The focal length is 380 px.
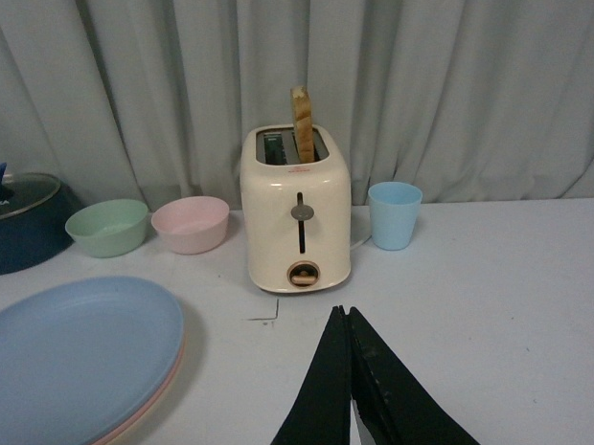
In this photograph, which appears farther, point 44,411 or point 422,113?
point 422,113

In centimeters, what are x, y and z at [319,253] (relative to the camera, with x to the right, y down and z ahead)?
(2.6, 3.6, 44.5)

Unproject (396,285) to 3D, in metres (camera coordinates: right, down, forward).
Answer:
(0.130, 0.083, 0.498)

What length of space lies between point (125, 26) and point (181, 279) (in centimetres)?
35.0

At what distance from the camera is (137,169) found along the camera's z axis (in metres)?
0.629

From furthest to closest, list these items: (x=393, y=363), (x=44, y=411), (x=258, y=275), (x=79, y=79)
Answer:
(x=79, y=79), (x=258, y=275), (x=44, y=411), (x=393, y=363)

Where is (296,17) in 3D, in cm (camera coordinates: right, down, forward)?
(-0.1, -27.5, 51.3)

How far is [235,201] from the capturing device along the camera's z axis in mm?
660

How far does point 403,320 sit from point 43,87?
57.6cm

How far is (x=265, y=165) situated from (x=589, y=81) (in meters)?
0.508

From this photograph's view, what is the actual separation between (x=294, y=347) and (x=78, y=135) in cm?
46.0

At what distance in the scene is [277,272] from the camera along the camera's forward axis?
451mm

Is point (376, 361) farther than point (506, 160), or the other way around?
point (506, 160)

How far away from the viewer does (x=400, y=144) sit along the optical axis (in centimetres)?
61.5

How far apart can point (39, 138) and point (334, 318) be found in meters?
0.659

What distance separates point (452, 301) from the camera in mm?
470

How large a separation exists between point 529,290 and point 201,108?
1.679ft

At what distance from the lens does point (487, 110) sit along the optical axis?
23.22 inches

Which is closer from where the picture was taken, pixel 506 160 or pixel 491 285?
pixel 491 285

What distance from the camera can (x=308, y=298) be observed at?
479 mm

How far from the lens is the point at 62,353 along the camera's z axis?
0.407 meters

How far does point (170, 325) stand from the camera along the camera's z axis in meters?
0.410

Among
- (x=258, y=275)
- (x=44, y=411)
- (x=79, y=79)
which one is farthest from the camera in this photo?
(x=79, y=79)
